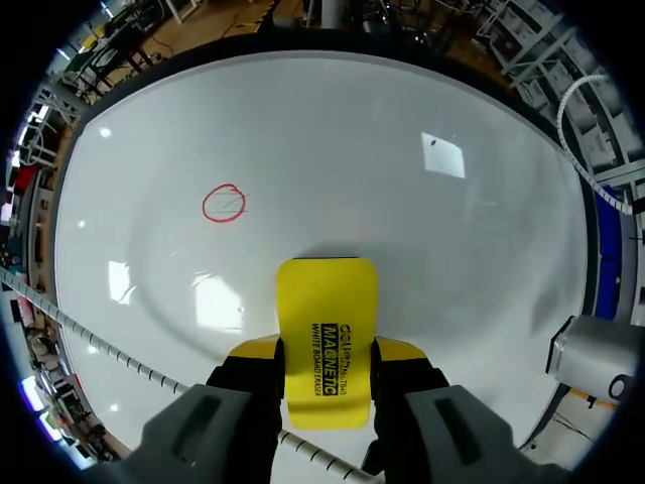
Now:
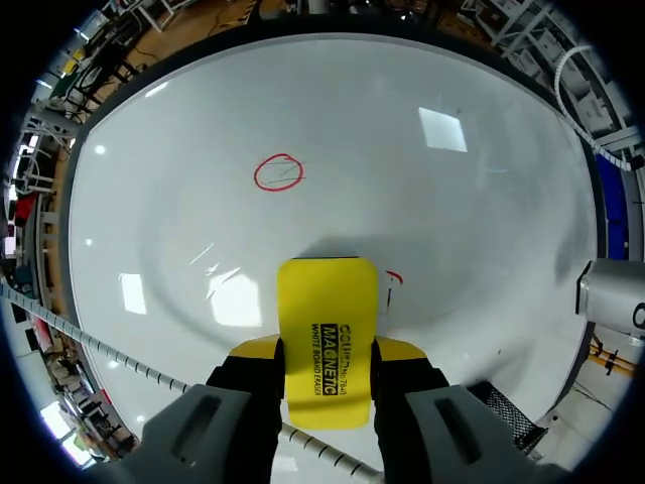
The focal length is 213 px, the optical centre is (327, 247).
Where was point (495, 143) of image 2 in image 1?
[493, 176]
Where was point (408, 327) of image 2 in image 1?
hidden
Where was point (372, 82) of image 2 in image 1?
[371, 102]
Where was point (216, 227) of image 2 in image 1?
[201, 232]
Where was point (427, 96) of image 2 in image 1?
[427, 121]
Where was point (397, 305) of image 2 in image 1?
hidden
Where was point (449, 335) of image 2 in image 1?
hidden
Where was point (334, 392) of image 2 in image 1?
moved
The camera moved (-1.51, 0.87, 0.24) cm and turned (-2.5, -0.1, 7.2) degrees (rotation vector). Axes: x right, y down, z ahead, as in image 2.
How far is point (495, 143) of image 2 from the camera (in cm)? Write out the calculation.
Match in image 1: (493, 176)
Lens distortion: too large to triangulate
Depth by eye: about 12.7 cm
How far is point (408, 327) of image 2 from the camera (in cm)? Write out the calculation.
Match in image 1: hidden, so can't triangulate
Depth by eye: about 13.2 cm
